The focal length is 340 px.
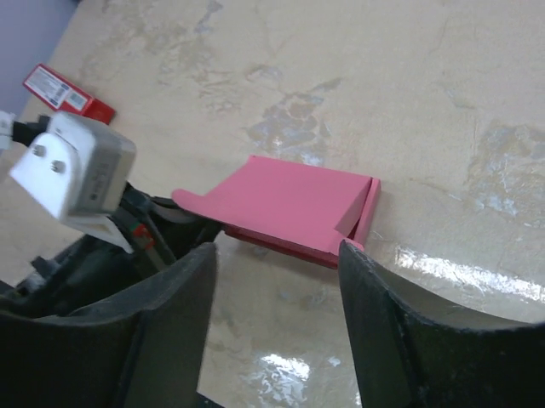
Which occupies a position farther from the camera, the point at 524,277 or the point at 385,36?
the point at 385,36

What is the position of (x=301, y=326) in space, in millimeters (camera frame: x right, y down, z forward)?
(19, 101, 288)

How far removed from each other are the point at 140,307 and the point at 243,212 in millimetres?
174

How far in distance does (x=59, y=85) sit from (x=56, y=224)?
0.680 feet

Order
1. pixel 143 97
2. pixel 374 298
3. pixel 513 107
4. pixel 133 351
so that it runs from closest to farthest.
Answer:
pixel 133 351
pixel 374 298
pixel 513 107
pixel 143 97

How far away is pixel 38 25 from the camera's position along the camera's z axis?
62.2cm

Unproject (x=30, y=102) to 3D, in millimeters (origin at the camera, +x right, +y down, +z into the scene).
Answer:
(-445, -191, 591)

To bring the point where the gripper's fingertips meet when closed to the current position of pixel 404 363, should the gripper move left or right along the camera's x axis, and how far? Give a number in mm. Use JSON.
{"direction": "right", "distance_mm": 28}

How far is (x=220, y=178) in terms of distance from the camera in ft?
1.22

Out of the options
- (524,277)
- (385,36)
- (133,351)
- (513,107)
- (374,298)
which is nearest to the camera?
(133,351)

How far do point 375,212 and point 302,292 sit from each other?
0.10m

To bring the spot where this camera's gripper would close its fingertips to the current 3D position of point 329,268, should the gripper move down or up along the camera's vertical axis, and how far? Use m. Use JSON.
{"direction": "down", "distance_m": 0.034}

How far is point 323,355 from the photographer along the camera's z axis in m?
0.27

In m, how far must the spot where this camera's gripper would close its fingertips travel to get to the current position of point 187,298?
0.06

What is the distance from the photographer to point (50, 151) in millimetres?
152

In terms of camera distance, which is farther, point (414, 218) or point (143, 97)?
point (143, 97)

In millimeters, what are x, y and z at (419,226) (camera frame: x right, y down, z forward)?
(116, 14, 276)

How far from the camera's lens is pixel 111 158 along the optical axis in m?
0.16

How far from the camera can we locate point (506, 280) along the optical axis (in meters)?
0.24

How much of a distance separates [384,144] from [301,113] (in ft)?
0.32

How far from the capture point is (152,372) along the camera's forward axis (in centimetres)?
7.4

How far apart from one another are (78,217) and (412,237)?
9.35 inches

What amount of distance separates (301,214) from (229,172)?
6.04 inches

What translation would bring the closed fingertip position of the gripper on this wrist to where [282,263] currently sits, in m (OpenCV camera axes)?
(0.004, 0.032, 0.164)

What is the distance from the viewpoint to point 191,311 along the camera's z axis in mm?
106

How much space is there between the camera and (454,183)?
0.28m

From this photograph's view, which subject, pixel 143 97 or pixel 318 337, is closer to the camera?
pixel 318 337
